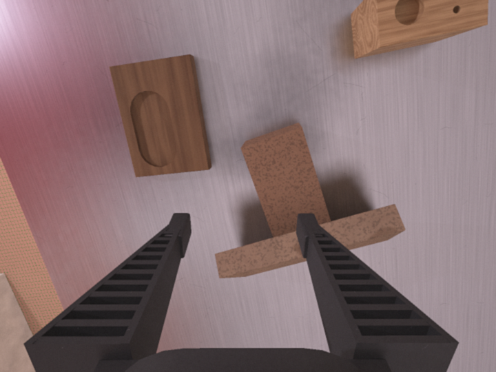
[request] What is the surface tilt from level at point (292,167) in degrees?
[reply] 0
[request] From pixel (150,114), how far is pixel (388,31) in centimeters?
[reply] 19.3
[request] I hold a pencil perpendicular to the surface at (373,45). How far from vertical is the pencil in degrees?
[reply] 90
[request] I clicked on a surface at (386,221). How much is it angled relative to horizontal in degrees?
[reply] 34
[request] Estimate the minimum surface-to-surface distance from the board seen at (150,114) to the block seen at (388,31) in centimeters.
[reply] 13.0
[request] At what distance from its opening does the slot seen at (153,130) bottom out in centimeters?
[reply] 0.4
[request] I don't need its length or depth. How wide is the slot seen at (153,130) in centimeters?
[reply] 3.5
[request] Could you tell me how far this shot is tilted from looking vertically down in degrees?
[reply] 18
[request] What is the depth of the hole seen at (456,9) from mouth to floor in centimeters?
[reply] 0.4
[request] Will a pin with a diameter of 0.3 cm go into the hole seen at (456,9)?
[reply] yes
